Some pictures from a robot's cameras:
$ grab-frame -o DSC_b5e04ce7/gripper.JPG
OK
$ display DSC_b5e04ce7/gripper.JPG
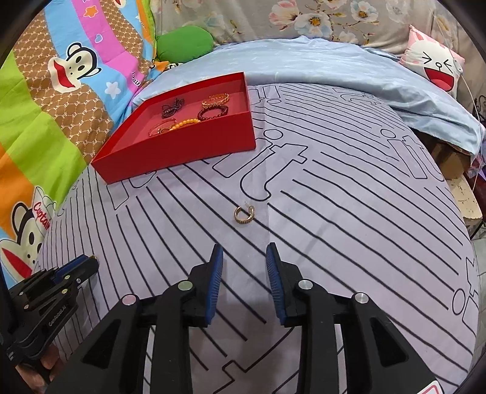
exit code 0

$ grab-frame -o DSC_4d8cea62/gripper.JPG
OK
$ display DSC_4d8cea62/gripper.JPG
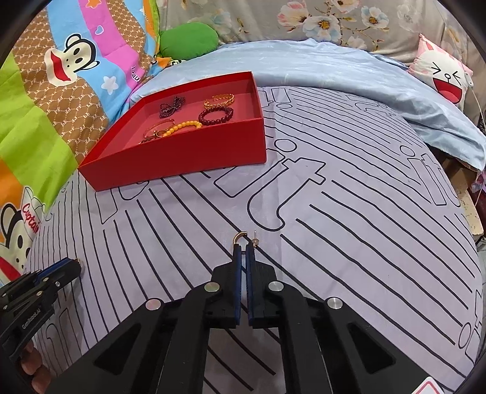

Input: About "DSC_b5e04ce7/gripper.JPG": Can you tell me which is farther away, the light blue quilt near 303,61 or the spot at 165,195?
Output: The light blue quilt near 303,61 is the more distant one.
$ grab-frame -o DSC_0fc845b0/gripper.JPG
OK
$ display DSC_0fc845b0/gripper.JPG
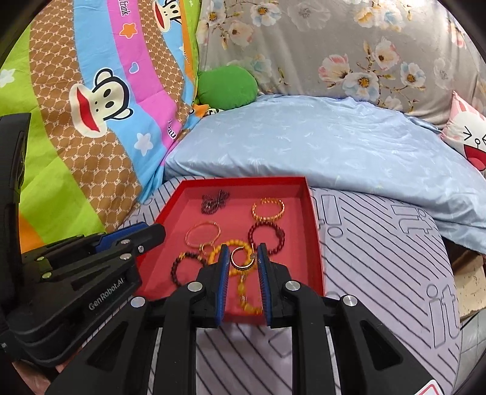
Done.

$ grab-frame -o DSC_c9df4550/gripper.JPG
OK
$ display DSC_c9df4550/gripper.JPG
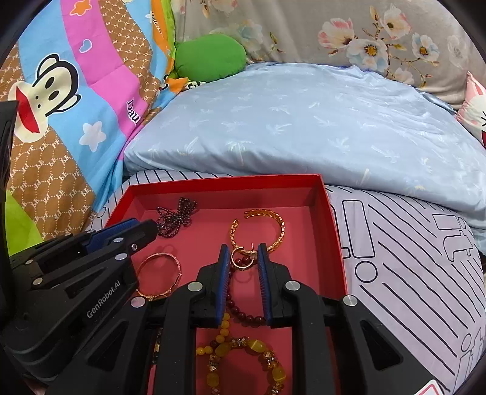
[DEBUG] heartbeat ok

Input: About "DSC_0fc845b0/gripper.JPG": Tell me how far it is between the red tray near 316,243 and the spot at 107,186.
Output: It's about 41.2 cm.
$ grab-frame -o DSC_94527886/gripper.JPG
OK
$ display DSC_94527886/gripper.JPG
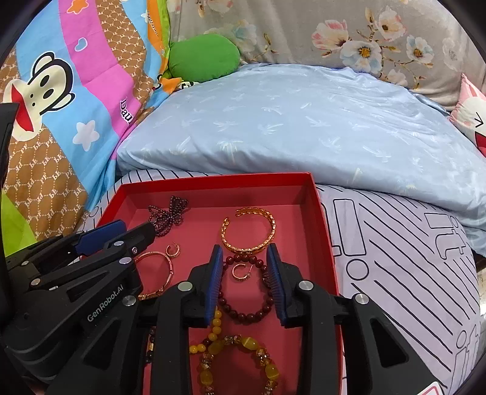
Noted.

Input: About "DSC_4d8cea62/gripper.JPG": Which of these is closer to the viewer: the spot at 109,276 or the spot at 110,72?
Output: That's the spot at 109,276.
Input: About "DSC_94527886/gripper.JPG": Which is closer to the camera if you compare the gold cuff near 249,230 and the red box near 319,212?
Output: Should be the red box.
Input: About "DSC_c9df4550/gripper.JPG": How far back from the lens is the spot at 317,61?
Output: Roughly 66.4 cm.
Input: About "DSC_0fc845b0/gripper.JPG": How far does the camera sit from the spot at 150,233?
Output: Maybe 13.5 cm.
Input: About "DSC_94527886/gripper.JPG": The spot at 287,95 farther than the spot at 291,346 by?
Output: by 29.0 cm
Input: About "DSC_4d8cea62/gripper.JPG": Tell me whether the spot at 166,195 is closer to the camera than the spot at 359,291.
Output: No
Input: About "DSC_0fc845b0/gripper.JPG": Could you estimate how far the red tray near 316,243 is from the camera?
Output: It's about 21.5 cm away.
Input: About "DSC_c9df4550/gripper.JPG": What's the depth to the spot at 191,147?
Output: Depth: 28.4 cm.
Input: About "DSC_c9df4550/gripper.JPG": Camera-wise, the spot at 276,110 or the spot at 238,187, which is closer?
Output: The spot at 238,187.
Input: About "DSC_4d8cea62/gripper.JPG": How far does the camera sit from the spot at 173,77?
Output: Looks like 42.6 cm.
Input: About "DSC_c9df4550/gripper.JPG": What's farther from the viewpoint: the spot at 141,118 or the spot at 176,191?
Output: The spot at 141,118 sits farther back.
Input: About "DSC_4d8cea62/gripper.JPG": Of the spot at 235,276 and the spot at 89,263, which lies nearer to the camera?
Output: The spot at 235,276 is closer to the camera.
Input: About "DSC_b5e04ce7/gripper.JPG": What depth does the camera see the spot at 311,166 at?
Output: Maybe 18.5 cm.
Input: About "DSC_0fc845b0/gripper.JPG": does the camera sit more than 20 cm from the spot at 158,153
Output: Yes
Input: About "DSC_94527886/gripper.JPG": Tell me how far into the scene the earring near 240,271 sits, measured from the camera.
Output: 17.2 cm or so.
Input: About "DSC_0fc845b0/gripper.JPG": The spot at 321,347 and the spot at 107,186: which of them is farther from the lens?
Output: The spot at 107,186, by depth.
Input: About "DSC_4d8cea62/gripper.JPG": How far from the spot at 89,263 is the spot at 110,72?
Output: Best guess: 52.5 cm.
